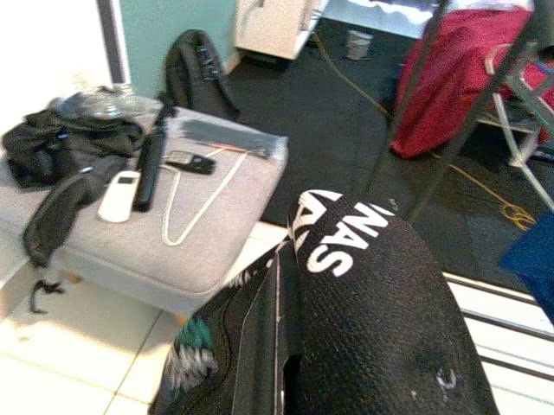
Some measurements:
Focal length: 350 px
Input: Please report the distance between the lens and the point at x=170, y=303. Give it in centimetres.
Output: Maybe 67.9 centimetres.
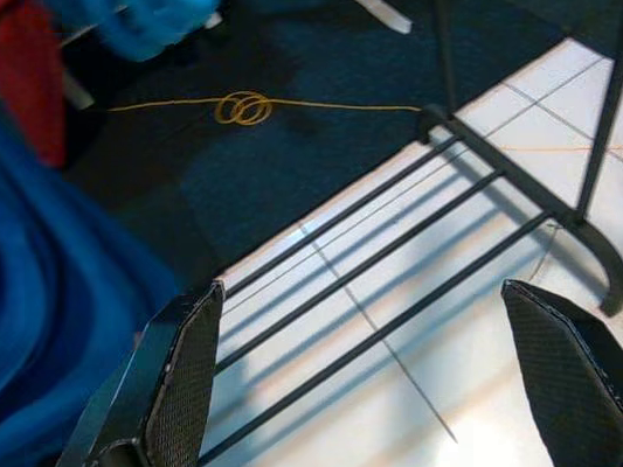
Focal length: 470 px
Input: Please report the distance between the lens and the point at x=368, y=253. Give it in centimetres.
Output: Maybe 87.0 centimetres.
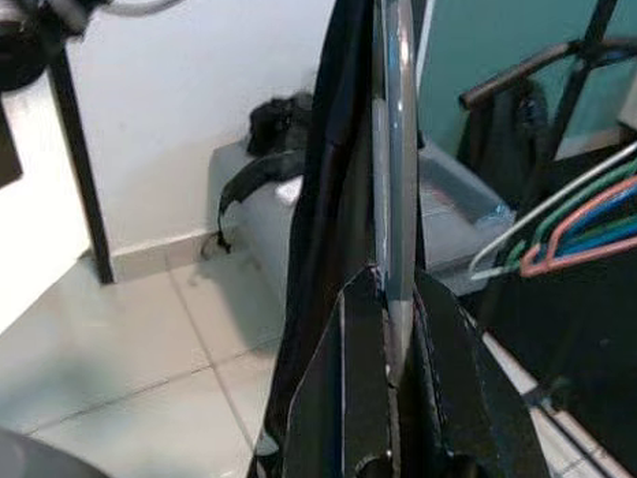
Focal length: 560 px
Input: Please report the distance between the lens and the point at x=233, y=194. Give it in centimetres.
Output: Maybe 105.6 centimetres.
